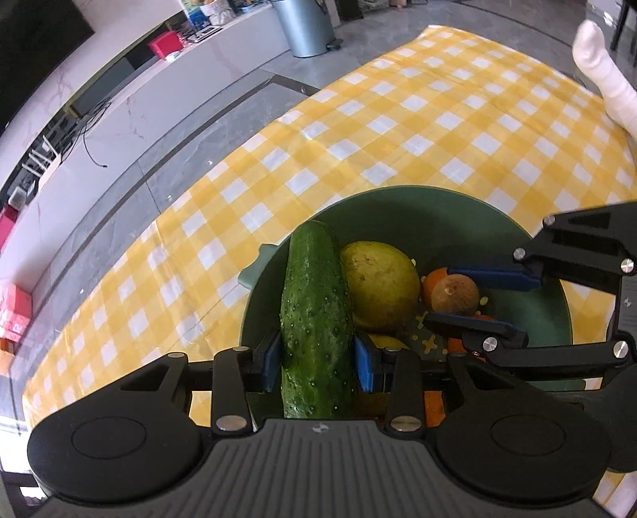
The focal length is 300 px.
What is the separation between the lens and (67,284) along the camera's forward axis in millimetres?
1016

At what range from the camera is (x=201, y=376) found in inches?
3.72

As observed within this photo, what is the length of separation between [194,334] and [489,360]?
25.3 cm

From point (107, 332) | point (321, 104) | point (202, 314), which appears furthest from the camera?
point (321, 104)

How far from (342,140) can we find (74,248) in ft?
4.783

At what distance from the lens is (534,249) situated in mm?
120

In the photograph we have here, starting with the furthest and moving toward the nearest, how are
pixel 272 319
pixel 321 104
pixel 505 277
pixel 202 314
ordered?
pixel 321 104
pixel 202 314
pixel 272 319
pixel 505 277

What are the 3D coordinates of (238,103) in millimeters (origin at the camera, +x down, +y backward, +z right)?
(-744, -1175, -368)

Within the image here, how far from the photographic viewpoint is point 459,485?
0.039m

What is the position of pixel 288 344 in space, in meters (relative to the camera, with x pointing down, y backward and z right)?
(0.037, -0.136, -0.015)

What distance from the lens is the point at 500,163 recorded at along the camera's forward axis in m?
0.262

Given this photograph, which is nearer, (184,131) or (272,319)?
(272,319)

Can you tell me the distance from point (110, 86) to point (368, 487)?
180.6 centimetres

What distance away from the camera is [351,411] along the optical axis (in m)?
0.123

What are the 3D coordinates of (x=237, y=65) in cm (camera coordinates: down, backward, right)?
(-101.6, -121.4, -41.7)

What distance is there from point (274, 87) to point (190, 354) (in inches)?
49.99

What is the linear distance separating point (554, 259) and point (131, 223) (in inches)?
50.30

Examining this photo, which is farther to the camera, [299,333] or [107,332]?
[107,332]

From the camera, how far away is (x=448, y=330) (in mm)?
139

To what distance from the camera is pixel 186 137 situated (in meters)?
1.166

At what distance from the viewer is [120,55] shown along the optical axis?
965mm

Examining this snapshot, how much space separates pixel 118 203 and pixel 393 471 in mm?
1463

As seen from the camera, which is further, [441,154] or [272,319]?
[441,154]
